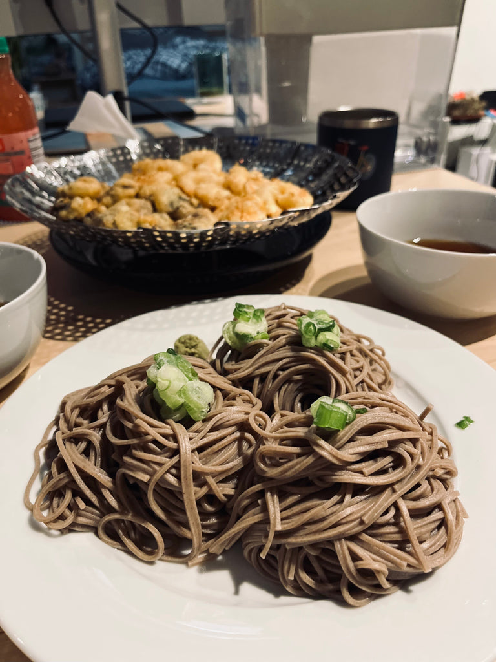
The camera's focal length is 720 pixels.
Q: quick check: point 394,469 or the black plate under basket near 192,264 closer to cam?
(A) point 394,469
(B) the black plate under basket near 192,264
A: (A) point 394,469
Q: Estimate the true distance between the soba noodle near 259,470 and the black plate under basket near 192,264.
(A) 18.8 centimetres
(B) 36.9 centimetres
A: (A) 18.8 centimetres
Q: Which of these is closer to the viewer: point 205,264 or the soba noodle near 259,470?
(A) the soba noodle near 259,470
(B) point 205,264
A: (A) the soba noodle near 259,470
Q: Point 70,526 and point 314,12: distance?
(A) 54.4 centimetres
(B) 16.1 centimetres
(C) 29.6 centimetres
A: (A) 54.4 centimetres
